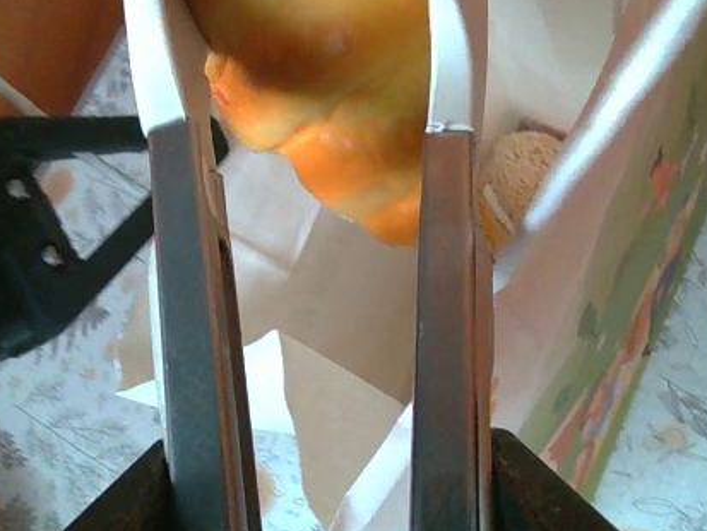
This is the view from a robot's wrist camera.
The depth of the surface at <493, 115> is 359 millimetres.
The surface at <408, 143> is at a depth of 119 millimetres.
The depth of the surface at <290, 379> is 177 millimetres.
Depth-wise, of the surface at <665, 473> and the surface at <343, 285>, the nearer is the surface at <343, 285>.
